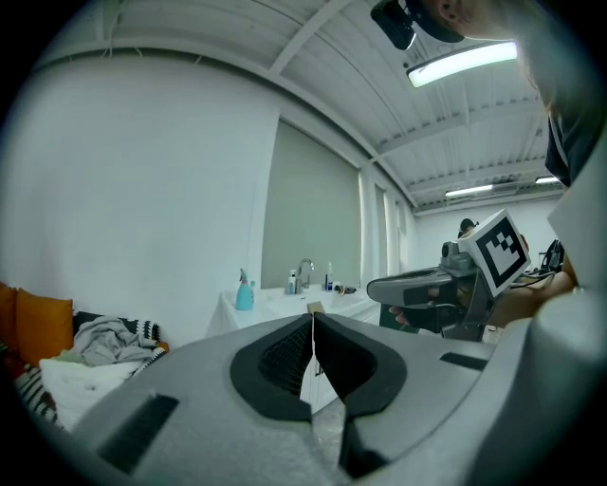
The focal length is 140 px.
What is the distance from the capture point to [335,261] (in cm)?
167.0

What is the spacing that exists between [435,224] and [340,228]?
4.170m

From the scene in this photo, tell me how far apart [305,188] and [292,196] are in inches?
8.35

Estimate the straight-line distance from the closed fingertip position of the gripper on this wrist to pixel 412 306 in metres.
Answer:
0.115

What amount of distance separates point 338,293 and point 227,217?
968 millimetres

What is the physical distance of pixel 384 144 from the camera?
6.449ft

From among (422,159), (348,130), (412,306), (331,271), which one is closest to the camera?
(412,306)

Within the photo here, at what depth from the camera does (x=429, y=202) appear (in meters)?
3.855

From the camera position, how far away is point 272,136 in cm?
104.6

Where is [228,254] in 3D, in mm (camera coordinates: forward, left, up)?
(801, 470, -72)

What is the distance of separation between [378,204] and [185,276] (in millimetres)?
3057

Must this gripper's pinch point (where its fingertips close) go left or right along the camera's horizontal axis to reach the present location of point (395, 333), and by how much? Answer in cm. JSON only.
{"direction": "right", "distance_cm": 4.3}

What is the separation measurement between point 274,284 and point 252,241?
0.447m

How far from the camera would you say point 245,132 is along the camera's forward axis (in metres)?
0.895

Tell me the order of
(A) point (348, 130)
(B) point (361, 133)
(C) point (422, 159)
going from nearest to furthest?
(A) point (348, 130)
(B) point (361, 133)
(C) point (422, 159)

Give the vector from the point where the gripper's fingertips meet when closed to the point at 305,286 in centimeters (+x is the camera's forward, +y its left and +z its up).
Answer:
(90.6, 0.9, -26.2)

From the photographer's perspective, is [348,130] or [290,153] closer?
[290,153]

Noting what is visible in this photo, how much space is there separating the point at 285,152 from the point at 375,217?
5.227 feet

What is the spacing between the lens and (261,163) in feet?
3.194

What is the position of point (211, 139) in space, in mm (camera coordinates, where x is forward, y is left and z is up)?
(742, 646, 708)

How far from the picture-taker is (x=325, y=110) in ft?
4.320

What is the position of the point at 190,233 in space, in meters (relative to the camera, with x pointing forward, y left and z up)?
(0.672, 0.647, 0.055)

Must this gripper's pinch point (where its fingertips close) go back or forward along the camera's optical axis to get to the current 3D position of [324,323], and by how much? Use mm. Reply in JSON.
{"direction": "back", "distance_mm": 21}

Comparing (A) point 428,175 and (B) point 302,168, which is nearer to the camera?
(B) point 302,168

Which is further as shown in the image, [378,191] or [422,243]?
[422,243]

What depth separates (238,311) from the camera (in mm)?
612

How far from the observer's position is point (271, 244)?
117.2cm
